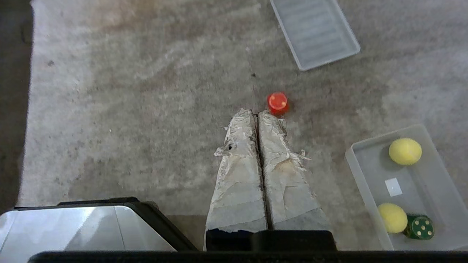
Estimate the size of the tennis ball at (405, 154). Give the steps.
Real size: about 6.5 cm
Endpoints: (405, 138), (405, 165)
Size in pixels = 165 - 138 = 27 px
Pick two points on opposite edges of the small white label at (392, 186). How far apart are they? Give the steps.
Real size: about 4.2 cm
Endpoints: (390, 179), (396, 195)
Size in pixels = sqrt((396 - 390)^2 + (195 - 179)^2) = 17 px
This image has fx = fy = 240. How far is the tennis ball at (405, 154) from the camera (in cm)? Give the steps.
Depth = focal length * real size / size in pixels = 240 * 6.5 / 27 = 57.8 cm
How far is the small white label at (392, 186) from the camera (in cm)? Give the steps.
Depth = focal length * real size / size in pixels = 240 * 4.2 / 17 = 59.3 cm
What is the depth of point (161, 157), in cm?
66.5
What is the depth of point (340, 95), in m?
0.649
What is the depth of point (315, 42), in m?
0.691
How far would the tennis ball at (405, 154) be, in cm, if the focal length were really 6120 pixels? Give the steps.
Depth = focal length * real size / size in pixels = 6120 * 6.5 / 27 = 1473.3 cm
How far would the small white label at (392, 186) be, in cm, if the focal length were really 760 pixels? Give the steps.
Depth = focal length * real size / size in pixels = 760 * 4.2 / 17 = 187.8 cm
